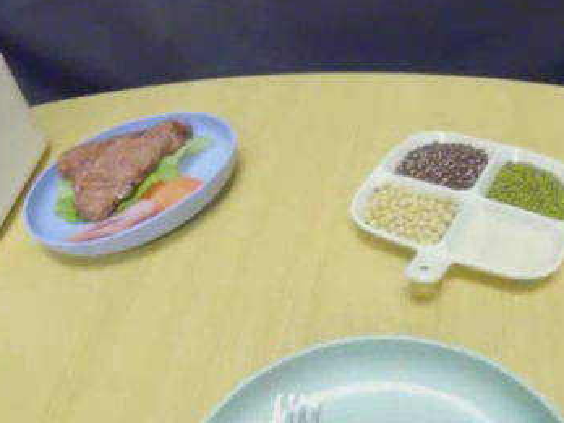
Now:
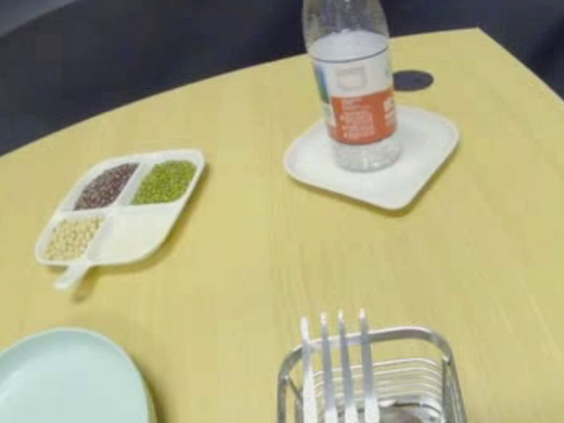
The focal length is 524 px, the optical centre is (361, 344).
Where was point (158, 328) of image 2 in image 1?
[547, 374]
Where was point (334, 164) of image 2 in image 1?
out of view
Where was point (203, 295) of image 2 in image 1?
out of view
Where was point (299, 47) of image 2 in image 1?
out of view
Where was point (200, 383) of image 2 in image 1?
out of view
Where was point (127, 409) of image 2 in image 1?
out of view
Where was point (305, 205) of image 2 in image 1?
out of view
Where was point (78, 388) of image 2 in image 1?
out of view
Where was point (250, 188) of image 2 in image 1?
out of view
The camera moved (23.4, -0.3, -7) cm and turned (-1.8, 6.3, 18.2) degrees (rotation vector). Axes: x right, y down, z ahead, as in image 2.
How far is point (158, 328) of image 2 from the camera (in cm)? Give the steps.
Match in image 1: (547, 374)
Lens distortion: too large to triangulate
Depth by eye ~ 37.5 cm
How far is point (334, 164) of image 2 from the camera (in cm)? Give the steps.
Match in image 1: out of view, so can't triangulate
Depth by eye ~ 44.0 cm
